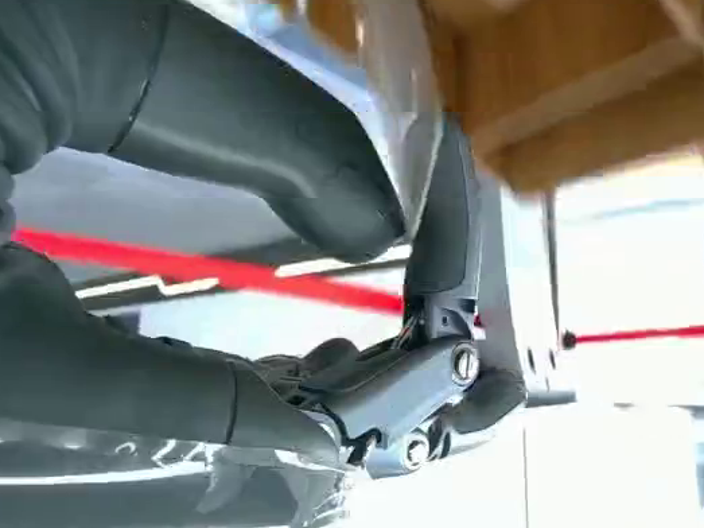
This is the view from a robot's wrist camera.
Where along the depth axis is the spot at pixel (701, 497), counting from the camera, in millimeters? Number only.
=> 2895
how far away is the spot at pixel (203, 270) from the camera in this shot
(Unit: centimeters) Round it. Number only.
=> 92
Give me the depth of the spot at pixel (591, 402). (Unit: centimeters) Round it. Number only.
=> 335
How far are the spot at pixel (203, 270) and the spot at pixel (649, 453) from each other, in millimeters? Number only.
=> 3071
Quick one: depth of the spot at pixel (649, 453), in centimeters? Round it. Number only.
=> 310
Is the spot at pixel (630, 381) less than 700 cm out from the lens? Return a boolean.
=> True
